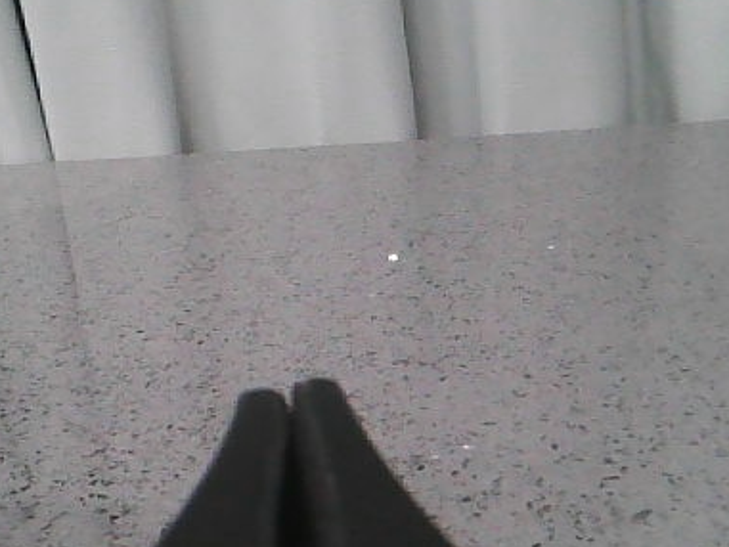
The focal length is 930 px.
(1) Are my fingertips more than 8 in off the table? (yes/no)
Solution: No
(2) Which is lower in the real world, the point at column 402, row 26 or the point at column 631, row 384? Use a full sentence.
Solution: Of the point at column 402, row 26 and the point at column 631, row 384, the point at column 631, row 384 is lower.
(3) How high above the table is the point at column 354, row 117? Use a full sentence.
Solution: The point at column 354, row 117 is 0.7 in above the table.
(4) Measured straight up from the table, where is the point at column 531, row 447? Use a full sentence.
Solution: The point at column 531, row 447 is 0.0 in above the table.
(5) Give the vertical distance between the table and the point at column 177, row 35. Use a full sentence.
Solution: Measured up from the table, the point at column 177, row 35 is at 3.1 in.
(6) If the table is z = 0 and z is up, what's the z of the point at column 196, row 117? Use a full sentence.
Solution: Measured up from the table, the point at column 196, row 117 is at 0.8 in.
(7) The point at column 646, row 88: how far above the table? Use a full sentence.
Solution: Measured up from the table, the point at column 646, row 88 is at 0.7 in.
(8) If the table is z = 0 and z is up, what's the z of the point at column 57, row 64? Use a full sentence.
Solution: Relative to the table, the height of the point at column 57, row 64 is 2.7 in.
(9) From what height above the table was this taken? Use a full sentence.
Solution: The camera is 6.8 in above the table.
